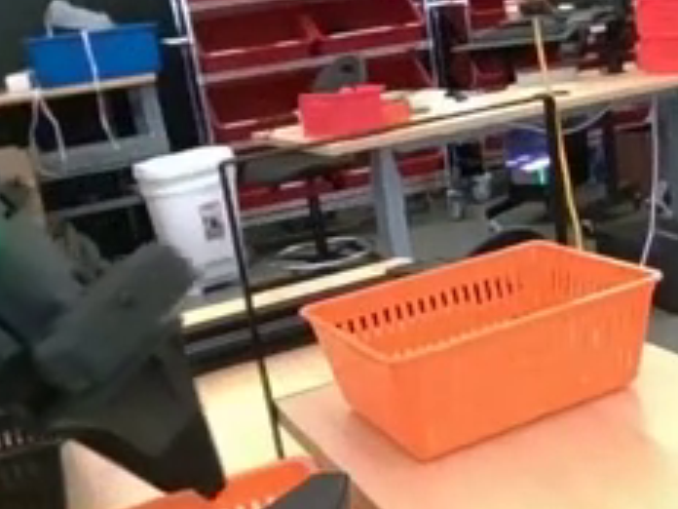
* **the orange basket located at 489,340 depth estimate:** 44 centimeters
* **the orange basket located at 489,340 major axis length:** 16 centimeters
